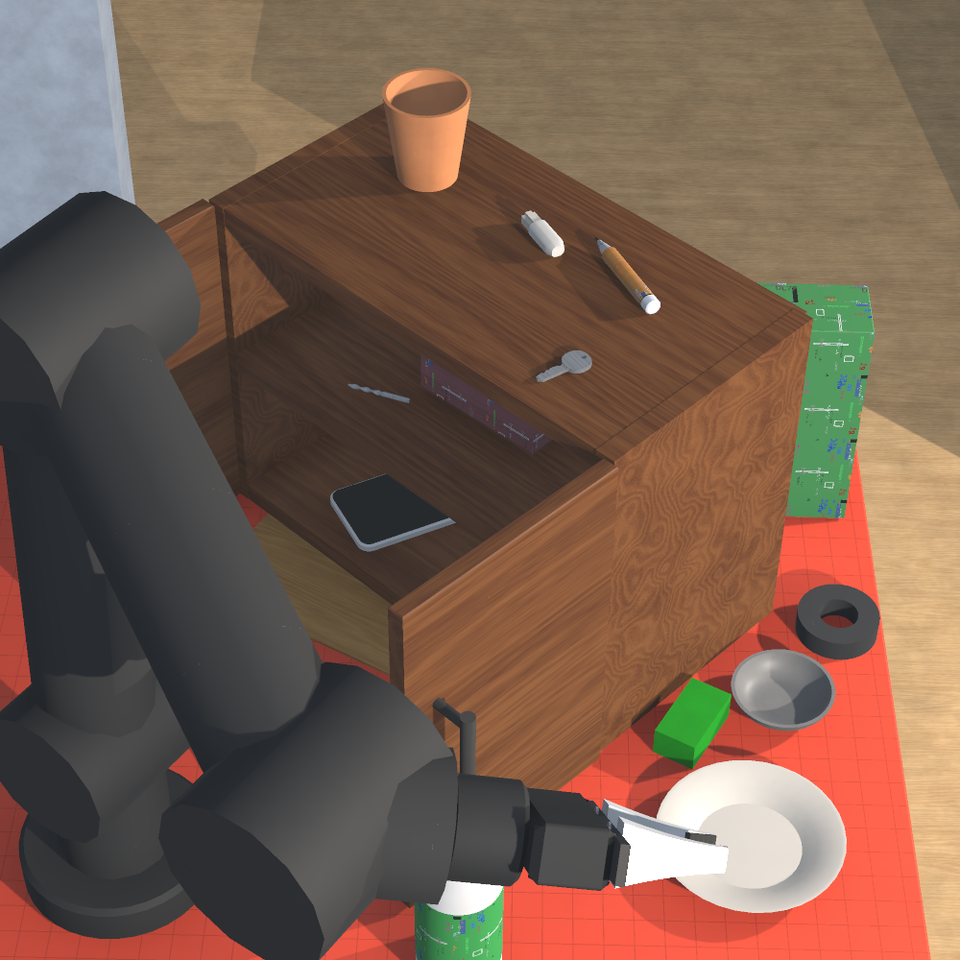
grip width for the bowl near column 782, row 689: 0.08 metres
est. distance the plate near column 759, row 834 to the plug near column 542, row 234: 0.48 metres
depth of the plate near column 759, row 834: 1.69 metres
